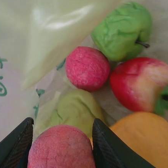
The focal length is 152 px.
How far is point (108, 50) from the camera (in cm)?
17.0
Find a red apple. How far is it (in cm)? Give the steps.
Position in the image: (139, 83)
Opposite edges: (128, 61), (164, 109)
Apparent size = sqrt((164 - 128)^2 + (109 - 61)^2) = 60 px
True size: about 5.9 cm
Distance = focal length * true size / apparent size = 152 * 5.9 / 60 = 14.9 cm
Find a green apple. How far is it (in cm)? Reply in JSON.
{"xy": [122, 30], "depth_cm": 15.8}
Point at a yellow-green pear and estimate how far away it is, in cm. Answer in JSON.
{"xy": [70, 106], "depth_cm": 16.7}
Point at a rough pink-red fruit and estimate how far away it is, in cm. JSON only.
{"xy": [61, 146], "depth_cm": 7.7}
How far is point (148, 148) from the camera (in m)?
0.111
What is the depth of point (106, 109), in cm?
19.5
